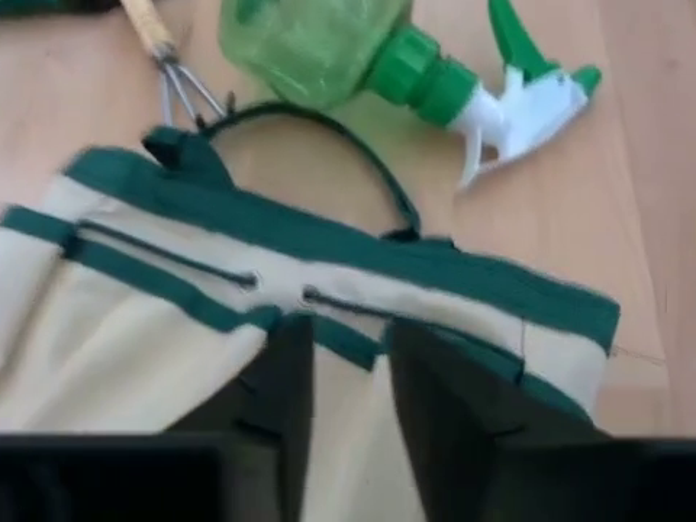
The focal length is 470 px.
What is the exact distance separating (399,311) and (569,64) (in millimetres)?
171

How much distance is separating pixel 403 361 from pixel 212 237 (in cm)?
13.6

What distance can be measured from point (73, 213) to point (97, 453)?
8.06 inches

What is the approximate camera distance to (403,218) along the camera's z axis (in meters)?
0.23

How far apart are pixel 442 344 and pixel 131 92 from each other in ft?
0.82

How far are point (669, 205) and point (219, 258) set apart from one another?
207 mm

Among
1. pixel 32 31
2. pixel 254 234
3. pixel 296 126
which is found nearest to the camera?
pixel 254 234

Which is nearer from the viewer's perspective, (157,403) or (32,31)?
(157,403)

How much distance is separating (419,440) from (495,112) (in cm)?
17.8

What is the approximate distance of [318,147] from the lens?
246 mm

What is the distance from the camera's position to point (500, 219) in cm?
22.9

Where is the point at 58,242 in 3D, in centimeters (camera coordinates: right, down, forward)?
(-12.7, -0.8, 19.8)

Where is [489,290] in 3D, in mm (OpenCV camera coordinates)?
(55, 12, 189)

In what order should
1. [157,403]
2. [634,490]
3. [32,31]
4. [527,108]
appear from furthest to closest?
1. [32,31]
2. [527,108]
3. [157,403]
4. [634,490]

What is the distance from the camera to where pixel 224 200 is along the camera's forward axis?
8.15 inches

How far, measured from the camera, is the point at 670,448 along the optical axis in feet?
0.12

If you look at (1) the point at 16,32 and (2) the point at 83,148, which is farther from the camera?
(1) the point at 16,32

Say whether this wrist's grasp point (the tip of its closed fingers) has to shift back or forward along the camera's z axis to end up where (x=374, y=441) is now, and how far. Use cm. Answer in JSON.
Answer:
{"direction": "forward", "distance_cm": 6.5}

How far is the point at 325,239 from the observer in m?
0.20

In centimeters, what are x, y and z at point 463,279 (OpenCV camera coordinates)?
(4.5, 0.7, 19.2)

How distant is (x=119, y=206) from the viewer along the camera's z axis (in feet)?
0.68

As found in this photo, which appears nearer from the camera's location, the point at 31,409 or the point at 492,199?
the point at 31,409

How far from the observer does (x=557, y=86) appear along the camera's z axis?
0.754ft

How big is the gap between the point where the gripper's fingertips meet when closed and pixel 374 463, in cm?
8.4

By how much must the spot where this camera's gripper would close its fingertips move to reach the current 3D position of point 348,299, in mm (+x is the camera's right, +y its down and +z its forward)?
(-2, -3, 84)

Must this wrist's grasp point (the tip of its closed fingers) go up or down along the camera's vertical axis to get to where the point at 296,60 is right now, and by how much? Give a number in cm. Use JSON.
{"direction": "up", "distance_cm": 10.6}

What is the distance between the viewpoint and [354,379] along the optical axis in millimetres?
183
